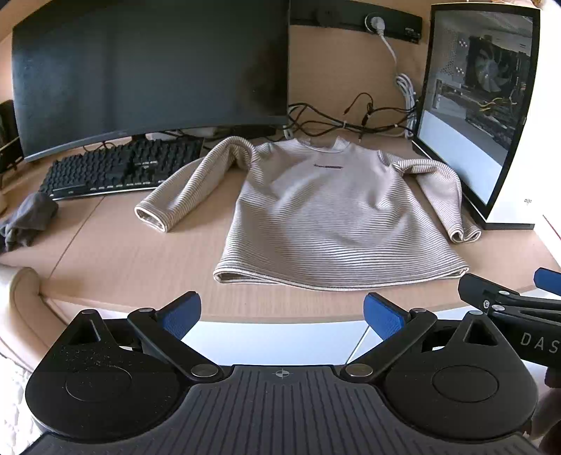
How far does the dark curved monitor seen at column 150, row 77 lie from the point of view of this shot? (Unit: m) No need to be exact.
It's 0.41m away.
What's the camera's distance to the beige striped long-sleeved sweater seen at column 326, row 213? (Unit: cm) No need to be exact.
40cm.
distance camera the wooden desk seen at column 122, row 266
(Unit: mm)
320mm, roughly.
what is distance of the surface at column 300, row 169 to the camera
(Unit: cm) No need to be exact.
49cm, roughly.
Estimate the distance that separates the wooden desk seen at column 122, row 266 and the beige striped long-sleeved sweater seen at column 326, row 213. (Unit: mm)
Roughly 310mm in a straight line.
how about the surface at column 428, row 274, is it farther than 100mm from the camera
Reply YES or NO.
YES
